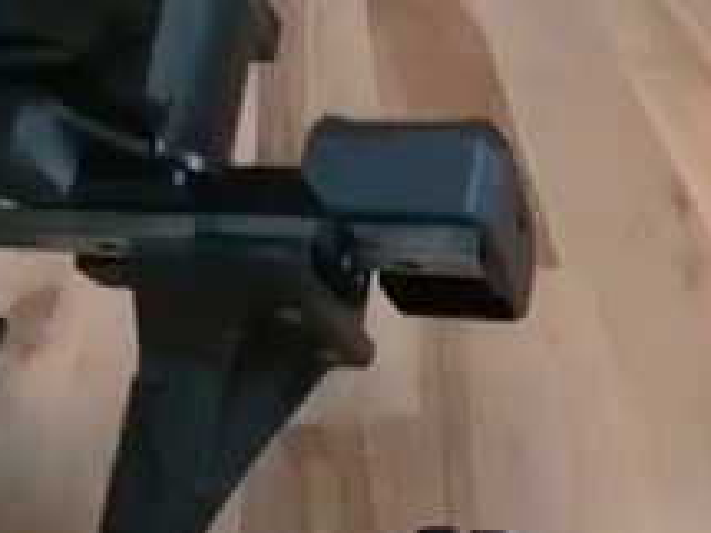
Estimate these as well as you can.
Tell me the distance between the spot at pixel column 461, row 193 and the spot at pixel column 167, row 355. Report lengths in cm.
About 6.1 cm.
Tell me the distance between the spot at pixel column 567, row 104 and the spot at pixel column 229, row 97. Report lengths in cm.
About 18.0 cm.
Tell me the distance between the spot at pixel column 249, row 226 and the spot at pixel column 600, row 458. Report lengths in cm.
About 11.0 cm.
